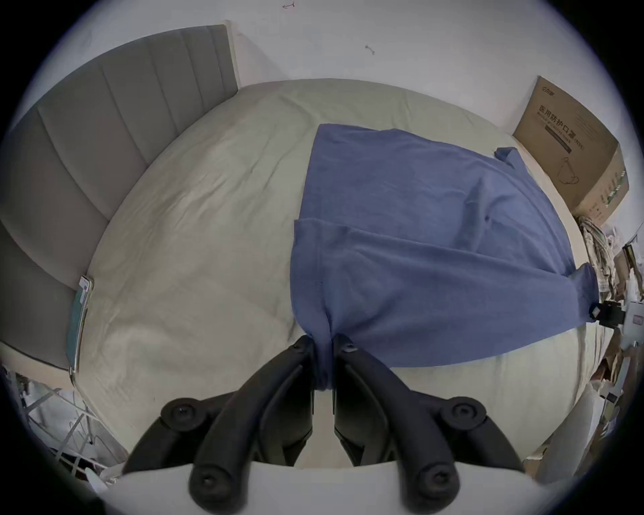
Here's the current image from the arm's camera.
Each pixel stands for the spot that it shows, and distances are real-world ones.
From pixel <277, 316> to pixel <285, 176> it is 175 millimeters.
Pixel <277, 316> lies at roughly 152 millimeters from the camera.
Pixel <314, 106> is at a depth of 371 millimeters.
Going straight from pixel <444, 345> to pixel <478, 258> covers 106 millimeters.
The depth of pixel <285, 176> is 232 millimeters.
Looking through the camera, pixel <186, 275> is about 168 millimeters away.
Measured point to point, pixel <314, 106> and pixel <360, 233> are 398 millimeters apart.
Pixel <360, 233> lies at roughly 187 millimeters from the camera.
